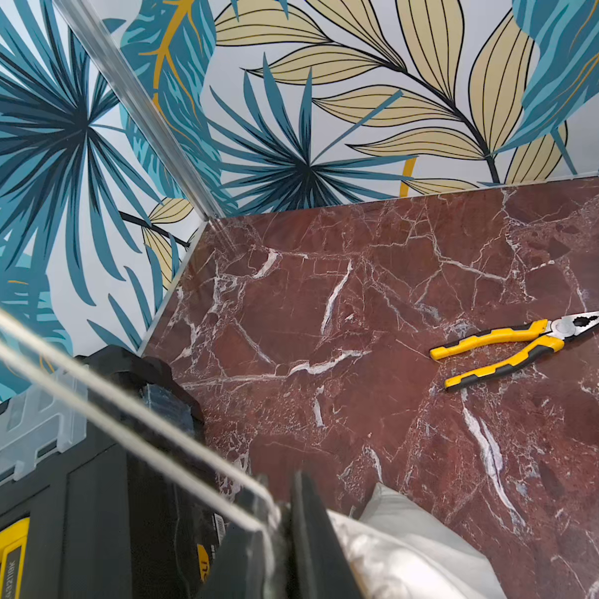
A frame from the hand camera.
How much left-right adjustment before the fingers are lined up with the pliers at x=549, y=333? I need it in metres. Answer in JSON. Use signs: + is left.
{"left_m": -0.291}
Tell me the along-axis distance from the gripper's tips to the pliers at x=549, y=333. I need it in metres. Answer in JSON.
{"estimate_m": 0.241}
